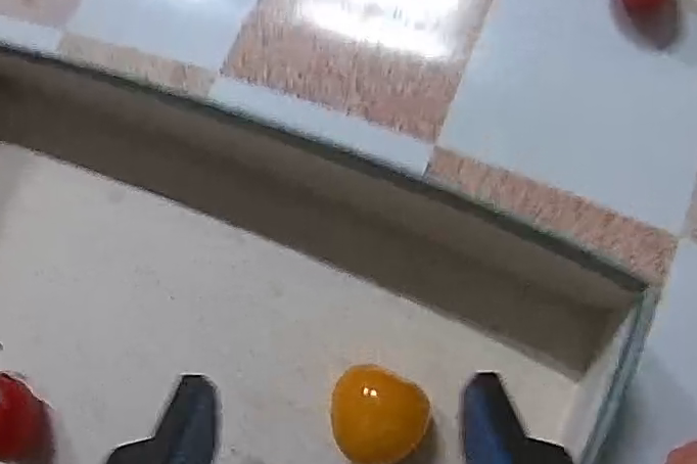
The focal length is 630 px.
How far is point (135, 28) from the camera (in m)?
0.19
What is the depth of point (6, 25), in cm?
20.3
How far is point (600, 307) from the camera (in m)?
0.13
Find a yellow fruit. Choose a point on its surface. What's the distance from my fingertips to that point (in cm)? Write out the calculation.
Where the fingertips would meet: pixel (342, 408), depth: about 12.9 cm
Yellow fruit: pixel (377, 410), depth: about 12.8 cm
Ahead = object depth - fingertip depth = 12.8 - 12.9 = -0.1 cm
Right of the fingertips: about 0.7 cm
Down from the fingertips: about 0.0 cm
Total distance = sqrt(ahead^2 + right^2 + down^2) = sqrt((-0.1)^2 + 0.7^2 + 0.0^2) = 0.7 cm
